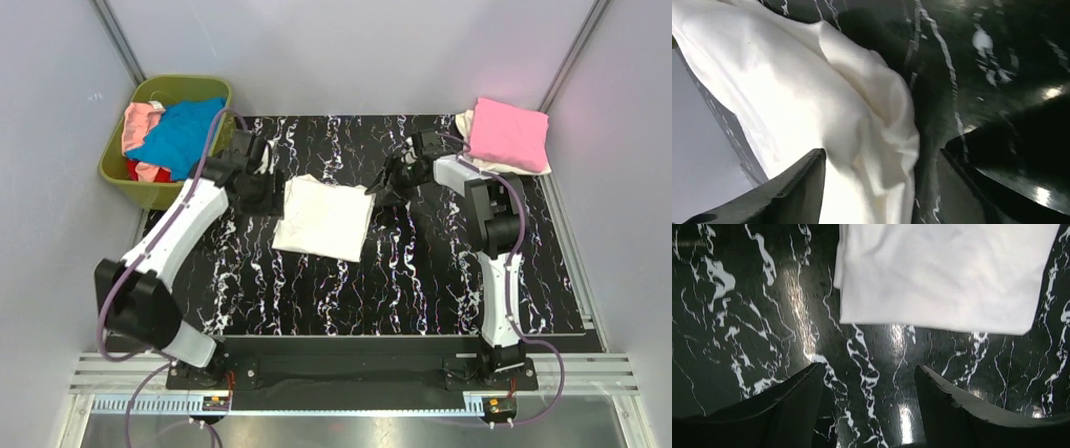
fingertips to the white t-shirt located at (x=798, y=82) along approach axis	3.0 centimeters.
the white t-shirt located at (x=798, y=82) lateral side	Left.
